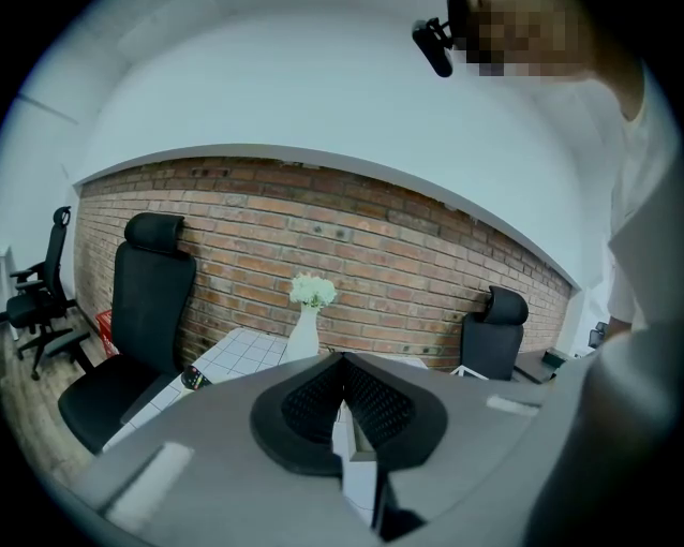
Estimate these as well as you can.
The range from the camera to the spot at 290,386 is 0.06 meters.
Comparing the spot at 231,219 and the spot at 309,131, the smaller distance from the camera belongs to the spot at 309,131.
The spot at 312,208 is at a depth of 0.57 meters.
